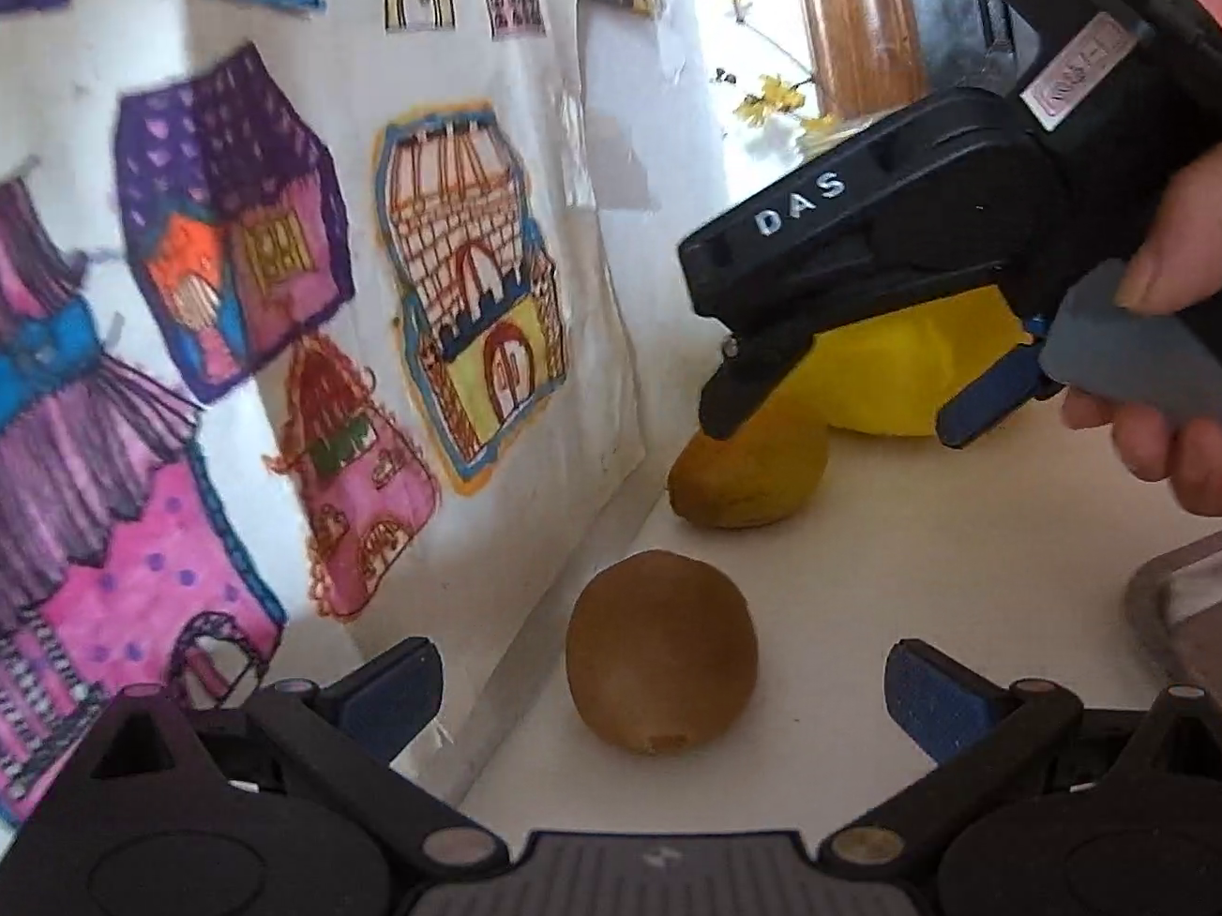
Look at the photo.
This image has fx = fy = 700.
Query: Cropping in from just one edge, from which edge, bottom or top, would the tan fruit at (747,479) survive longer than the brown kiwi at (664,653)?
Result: bottom
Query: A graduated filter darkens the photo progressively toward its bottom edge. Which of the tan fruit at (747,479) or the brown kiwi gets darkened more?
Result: the brown kiwi
